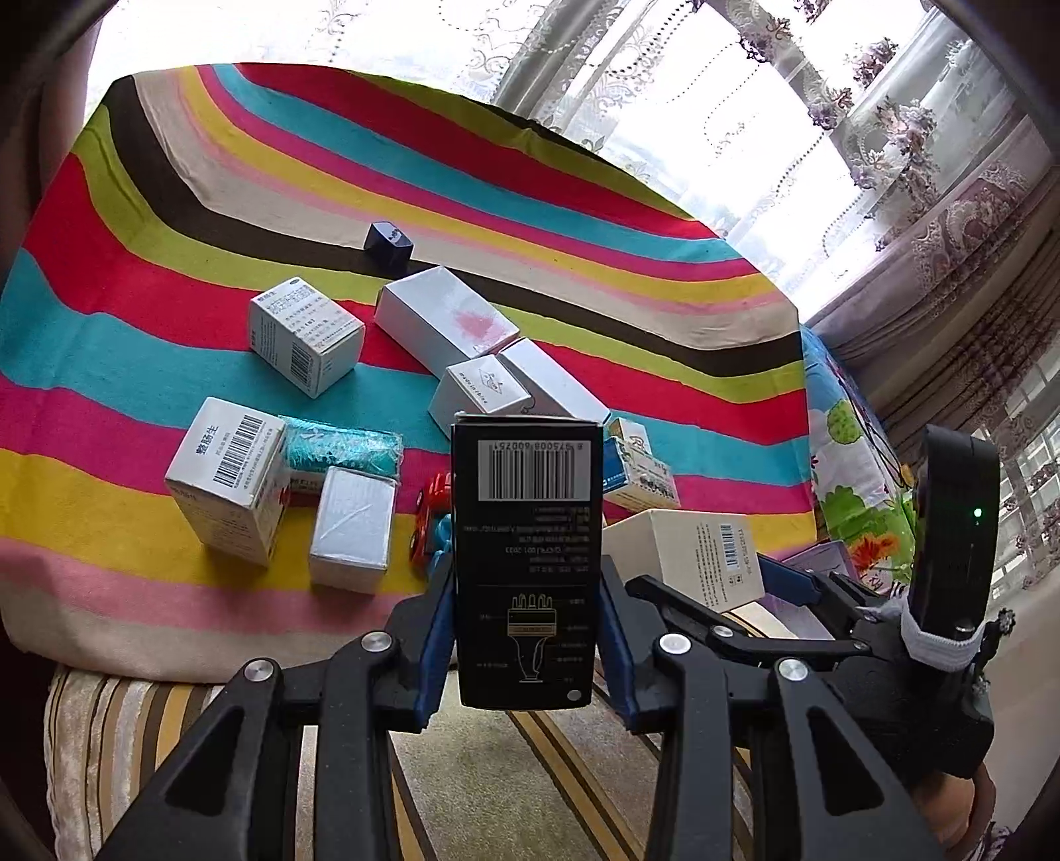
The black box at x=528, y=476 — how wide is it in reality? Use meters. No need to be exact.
About 0.04 m
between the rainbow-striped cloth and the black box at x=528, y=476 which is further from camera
The rainbow-striped cloth
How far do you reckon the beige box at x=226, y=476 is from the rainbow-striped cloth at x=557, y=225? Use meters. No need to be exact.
About 0.56 m
